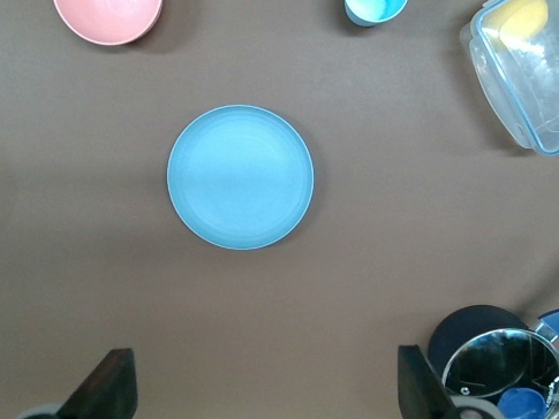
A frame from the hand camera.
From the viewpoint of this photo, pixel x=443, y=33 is 57.8 cm away.
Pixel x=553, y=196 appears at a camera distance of 61.6 cm.
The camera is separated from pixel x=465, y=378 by 60.8 cm.
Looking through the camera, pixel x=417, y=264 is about 64.6 cm away.
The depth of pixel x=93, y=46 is 60.3 cm.
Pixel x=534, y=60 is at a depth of 53.8 cm.
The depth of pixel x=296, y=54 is 59.3 cm.
